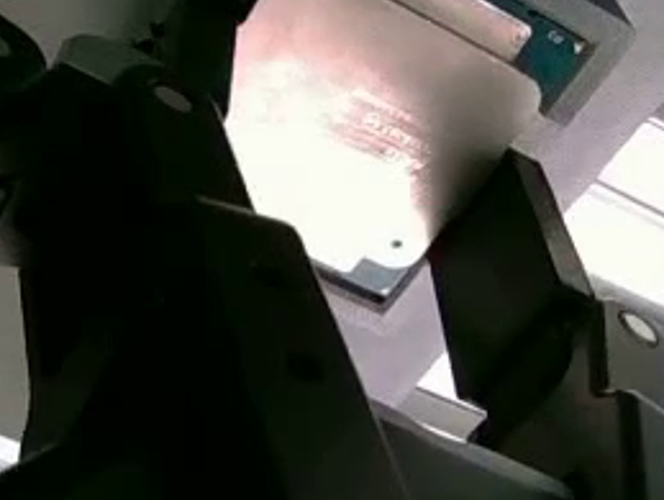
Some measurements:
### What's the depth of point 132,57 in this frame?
4.7in

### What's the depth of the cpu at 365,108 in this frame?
5.6in

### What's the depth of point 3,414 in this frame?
8.0in

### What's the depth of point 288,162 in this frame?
5.8in

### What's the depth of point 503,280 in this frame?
5.5in

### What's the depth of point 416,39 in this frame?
5.4in

